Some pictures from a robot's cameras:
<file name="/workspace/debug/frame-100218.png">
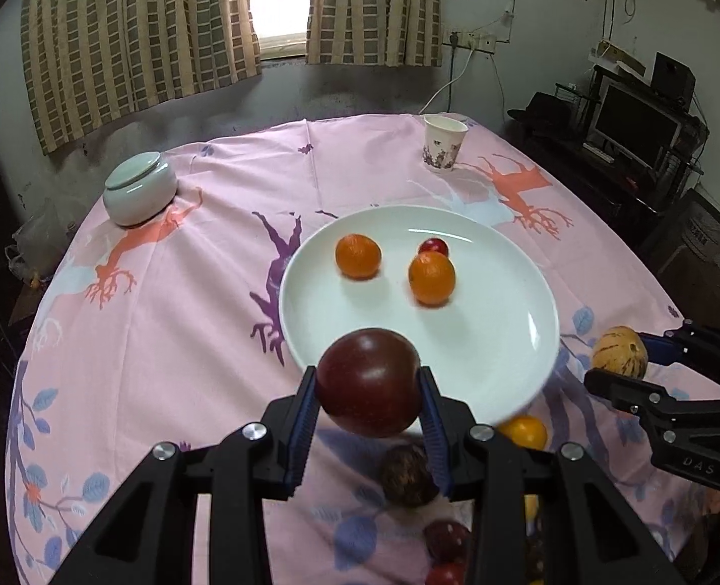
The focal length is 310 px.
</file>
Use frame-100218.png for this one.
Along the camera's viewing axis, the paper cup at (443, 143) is 16.9 in out.
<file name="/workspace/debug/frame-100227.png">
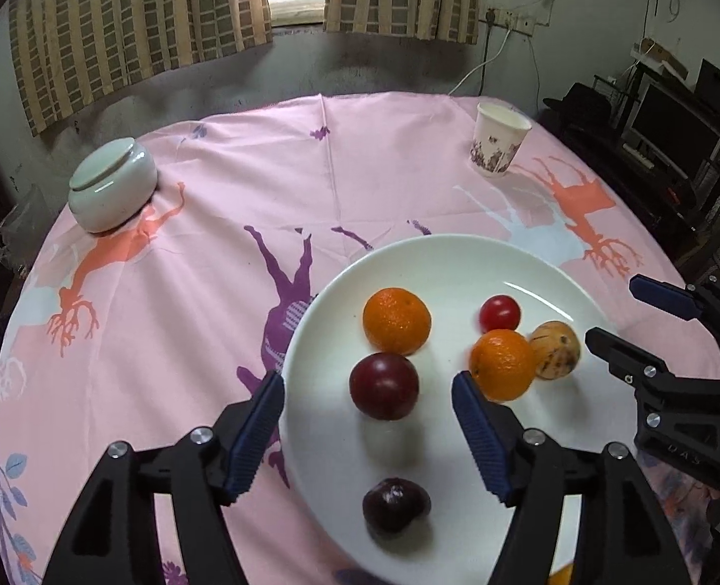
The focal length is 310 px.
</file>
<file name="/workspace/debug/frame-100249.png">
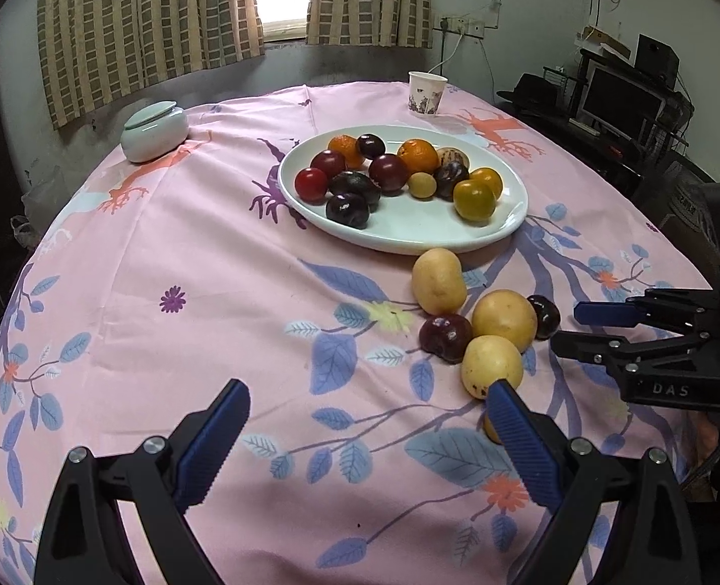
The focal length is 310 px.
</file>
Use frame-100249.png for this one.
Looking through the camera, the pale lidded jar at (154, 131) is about 15.3 in away.
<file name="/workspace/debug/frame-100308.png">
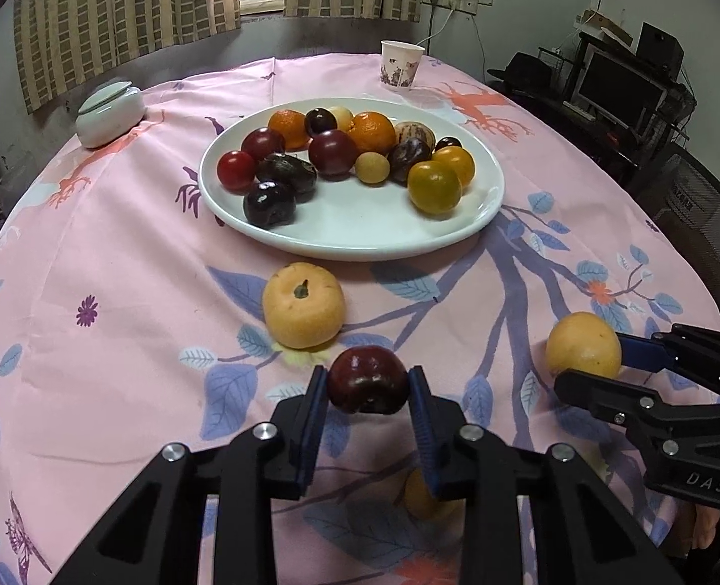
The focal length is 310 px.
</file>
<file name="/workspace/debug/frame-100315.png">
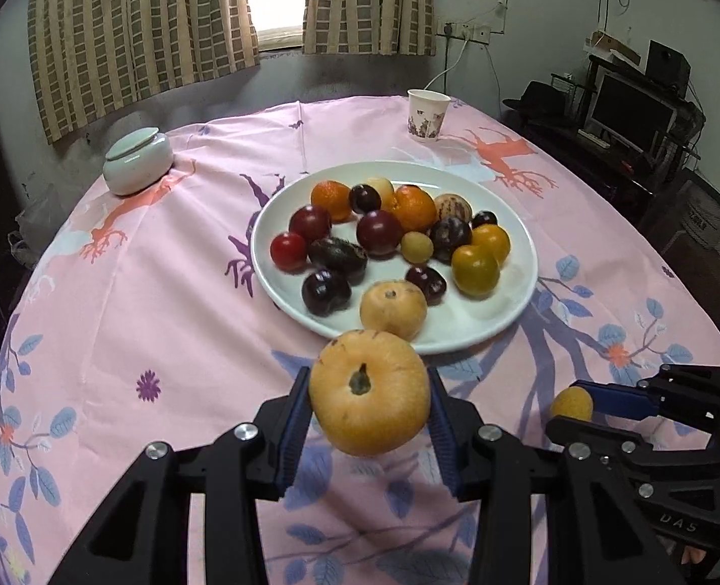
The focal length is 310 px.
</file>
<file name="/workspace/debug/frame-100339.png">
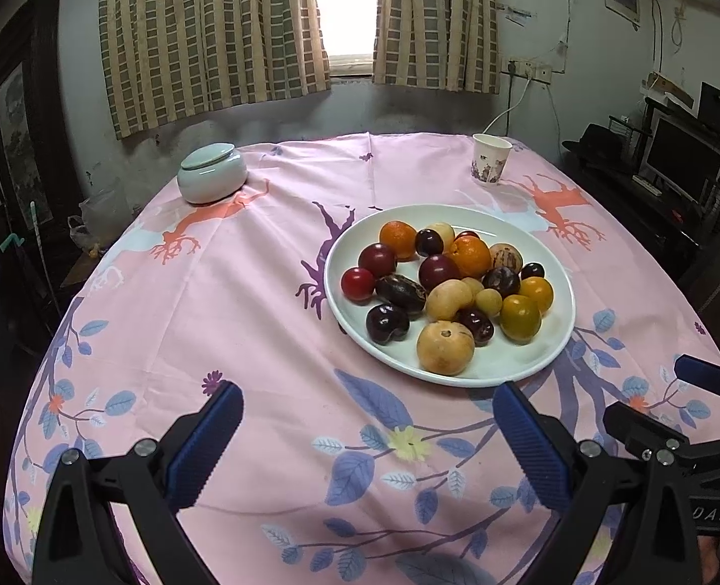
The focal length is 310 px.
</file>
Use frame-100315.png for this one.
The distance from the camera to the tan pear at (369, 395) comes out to 3.7 in.
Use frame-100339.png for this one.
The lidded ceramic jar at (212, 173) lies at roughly 18.4 in from the camera.
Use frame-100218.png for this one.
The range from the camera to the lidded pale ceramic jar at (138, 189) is 14.3 in.
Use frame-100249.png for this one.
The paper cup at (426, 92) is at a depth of 18.0 in.
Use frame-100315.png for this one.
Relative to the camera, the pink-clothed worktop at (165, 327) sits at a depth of 9.0 in.
